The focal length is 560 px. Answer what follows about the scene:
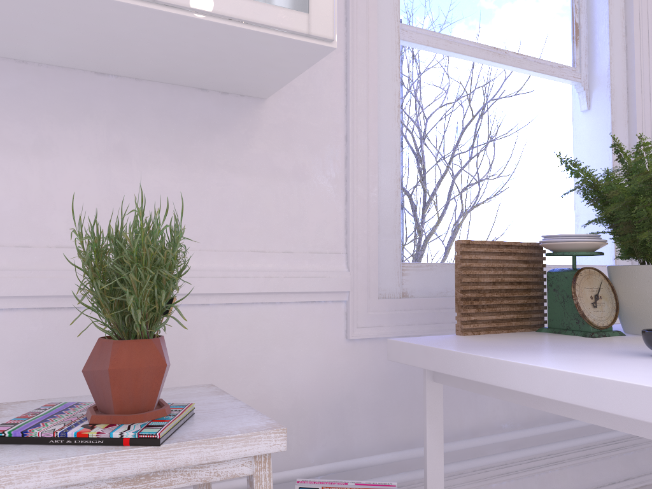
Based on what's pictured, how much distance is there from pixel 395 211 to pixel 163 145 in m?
0.72

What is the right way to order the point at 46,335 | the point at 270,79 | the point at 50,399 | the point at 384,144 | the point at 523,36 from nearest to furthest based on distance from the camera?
the point at 50,399, the point at 46,335, the point at 270,79, the point at 384,144, the point at 523,36

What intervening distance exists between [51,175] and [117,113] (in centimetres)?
21

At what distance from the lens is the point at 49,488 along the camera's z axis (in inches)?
27.9

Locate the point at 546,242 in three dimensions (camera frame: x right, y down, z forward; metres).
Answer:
(0.56, -0.01, 1.44)

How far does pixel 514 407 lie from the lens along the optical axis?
1878mm

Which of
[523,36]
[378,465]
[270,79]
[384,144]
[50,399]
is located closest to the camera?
[50,399]

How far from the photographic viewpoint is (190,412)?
92 cm

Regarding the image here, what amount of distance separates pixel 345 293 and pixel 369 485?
53 centimetres

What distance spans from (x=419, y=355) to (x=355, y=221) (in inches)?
20.3

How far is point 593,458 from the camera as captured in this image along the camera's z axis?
6.63 feet

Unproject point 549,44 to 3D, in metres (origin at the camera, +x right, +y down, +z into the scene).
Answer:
(0.89, -0.80, 2.26)

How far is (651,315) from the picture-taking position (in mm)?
1366

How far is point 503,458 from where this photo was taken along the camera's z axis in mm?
1755

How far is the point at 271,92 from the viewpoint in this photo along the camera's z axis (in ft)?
4.75

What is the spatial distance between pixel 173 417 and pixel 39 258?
592 millimetres

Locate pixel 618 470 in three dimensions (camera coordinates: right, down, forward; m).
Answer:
(1.08, 0.83, 2.08)

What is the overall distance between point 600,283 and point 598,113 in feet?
3.78

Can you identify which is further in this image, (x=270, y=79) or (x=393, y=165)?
(x=393, y=165)

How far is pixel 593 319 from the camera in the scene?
1.37m

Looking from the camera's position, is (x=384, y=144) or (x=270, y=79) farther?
(x=384, y=144)

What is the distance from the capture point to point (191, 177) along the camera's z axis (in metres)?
1.40
